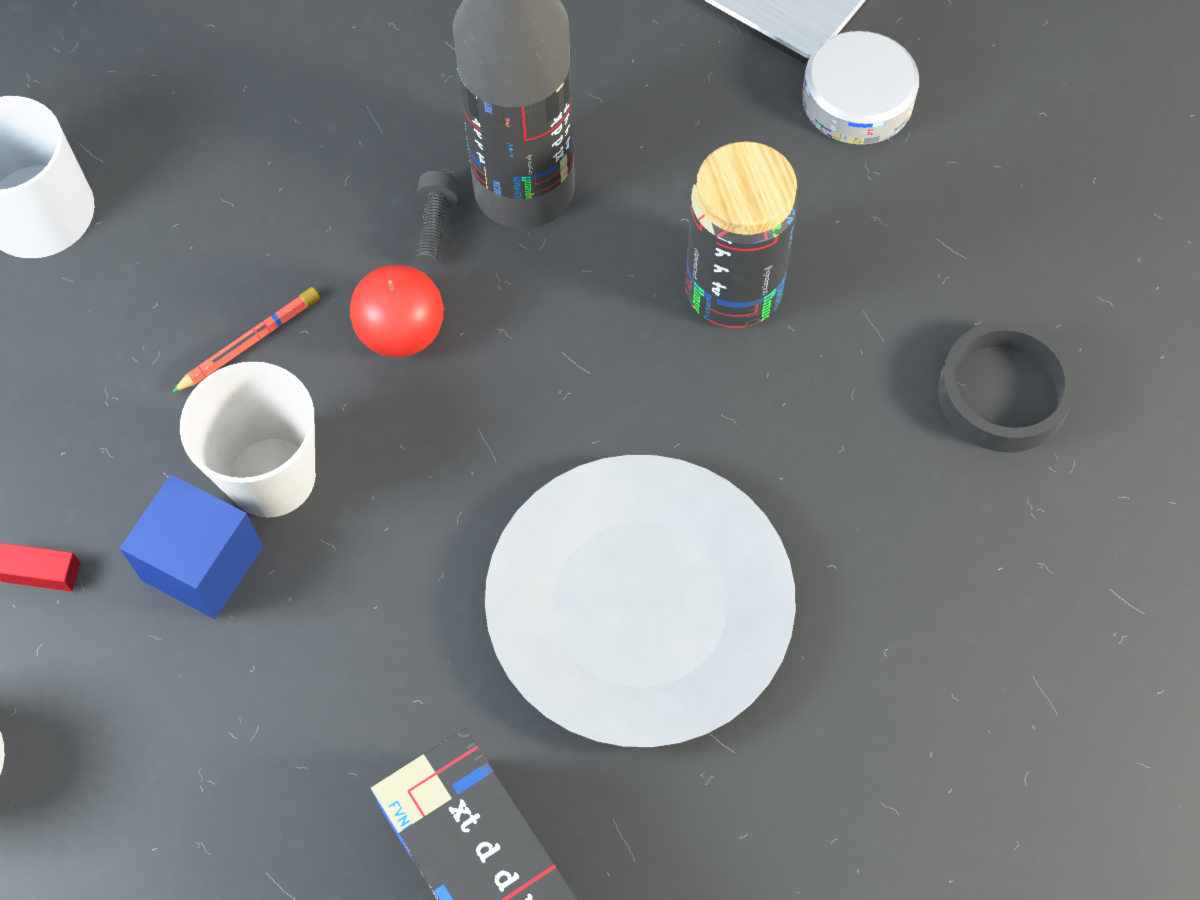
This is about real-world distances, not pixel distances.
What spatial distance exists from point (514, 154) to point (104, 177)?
1.090ft

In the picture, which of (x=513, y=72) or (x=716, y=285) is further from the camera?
(x=716, y=285)

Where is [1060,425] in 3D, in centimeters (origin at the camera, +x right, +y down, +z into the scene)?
(31.9, -1.7, 121.1)

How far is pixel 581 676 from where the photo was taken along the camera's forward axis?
3.741ft

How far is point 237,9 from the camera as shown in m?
1.381

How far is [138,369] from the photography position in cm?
124.6

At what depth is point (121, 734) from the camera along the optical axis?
1133 millimetres

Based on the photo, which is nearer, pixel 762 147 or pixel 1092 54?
pixel 762 147

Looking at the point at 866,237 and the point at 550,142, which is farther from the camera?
the point at 866,237

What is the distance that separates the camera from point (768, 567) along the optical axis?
116.2 cm

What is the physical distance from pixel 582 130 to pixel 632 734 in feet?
1.568

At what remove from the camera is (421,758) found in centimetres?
104.9

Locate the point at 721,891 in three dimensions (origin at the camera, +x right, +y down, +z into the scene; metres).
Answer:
(0.076, 0.275, 1.087)

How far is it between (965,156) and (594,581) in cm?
44.2

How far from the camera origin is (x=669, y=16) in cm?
137.5

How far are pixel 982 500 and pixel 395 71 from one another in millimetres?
556

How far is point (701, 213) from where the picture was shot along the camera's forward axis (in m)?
1.154

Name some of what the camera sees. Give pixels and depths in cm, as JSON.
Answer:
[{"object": "pencil", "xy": [249, 338], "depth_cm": 124.4}, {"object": "plate", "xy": [640, 600], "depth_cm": 116.5}]
